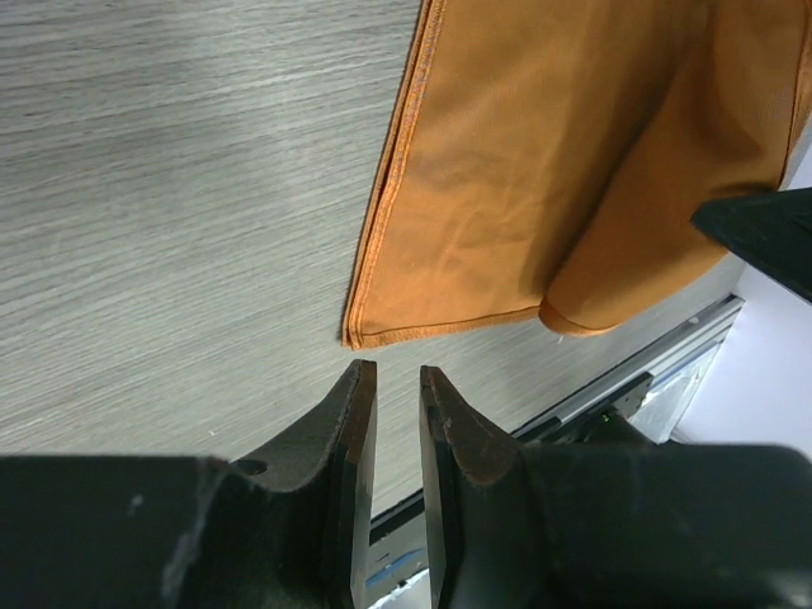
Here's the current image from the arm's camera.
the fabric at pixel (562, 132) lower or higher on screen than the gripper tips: higher
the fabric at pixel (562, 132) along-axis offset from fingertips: 17.1 centimeters
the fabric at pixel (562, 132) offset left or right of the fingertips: right 9.2 centimeters
